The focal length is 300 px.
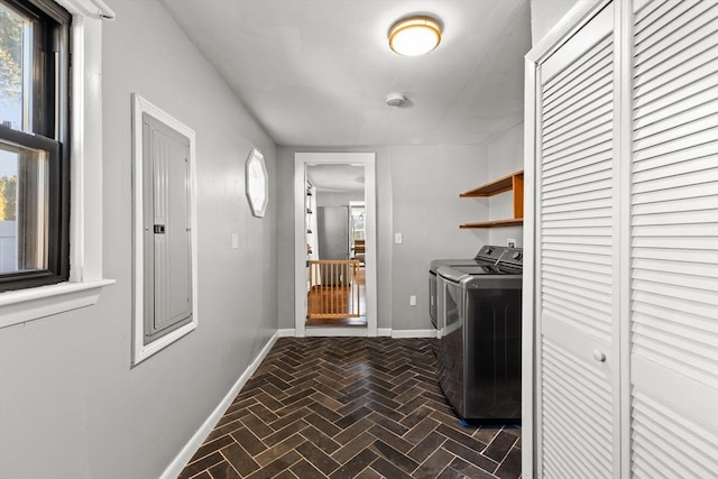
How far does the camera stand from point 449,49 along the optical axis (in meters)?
1.73

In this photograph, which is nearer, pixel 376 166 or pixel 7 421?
pixel 7 421

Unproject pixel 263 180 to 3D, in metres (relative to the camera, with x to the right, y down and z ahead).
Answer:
(-0.97, -0.60, 3.03)

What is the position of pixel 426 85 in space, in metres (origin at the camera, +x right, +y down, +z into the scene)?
(0.49, -1.11, 2.16)

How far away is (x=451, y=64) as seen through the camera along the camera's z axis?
1.88m

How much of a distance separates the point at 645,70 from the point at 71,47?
1.75 metres

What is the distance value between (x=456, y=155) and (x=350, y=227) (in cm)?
431

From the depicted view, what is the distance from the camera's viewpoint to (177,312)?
151 cm

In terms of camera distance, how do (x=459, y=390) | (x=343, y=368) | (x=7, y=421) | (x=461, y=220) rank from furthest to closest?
1. (x=461, y=220)
2. (x=343, y=368)
3. (x=459, y=390)
4. (x=7, y=421)

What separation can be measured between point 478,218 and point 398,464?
2785 millimetres

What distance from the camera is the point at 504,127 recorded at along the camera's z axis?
119 inches

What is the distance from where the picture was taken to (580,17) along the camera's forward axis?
1.03m

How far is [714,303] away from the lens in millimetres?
683

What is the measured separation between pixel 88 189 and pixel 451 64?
196 centimetres

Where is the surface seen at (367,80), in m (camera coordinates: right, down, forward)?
(0.06, -1.10, 2.08)

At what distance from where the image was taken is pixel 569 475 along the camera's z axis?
1126 mm

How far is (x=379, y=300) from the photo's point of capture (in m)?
3.66

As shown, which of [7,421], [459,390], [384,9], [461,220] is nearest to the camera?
[7,421]

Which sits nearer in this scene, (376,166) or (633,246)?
(633,246)

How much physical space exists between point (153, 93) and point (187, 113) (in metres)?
0.29

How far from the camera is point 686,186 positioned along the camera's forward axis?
0.74 metres

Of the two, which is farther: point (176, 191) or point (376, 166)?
point (376, 166)

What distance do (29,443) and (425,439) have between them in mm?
1783
